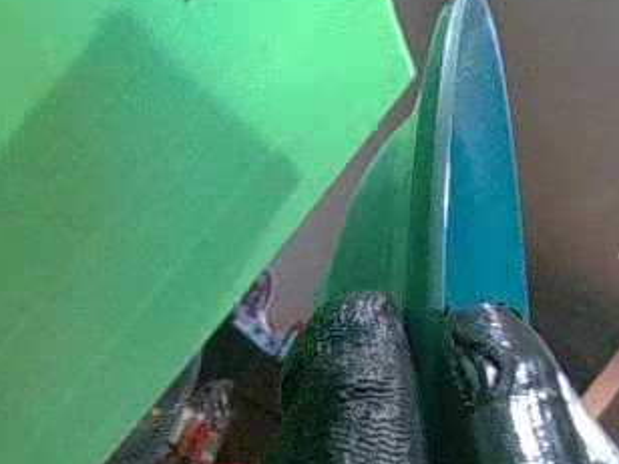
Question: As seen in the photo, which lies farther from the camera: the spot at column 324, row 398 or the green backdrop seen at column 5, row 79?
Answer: The green backdrop seen at column 5, row 79 is deeper.

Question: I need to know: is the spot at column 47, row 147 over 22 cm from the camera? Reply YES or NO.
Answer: YES

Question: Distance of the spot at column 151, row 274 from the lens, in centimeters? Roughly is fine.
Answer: That's 52 cm.

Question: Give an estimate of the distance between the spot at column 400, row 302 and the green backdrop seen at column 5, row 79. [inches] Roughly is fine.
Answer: About 13 in apart.

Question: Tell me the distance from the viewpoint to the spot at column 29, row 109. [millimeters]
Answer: Around 390 mm.

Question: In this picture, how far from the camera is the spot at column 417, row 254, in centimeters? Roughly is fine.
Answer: The depth is 10 cm.

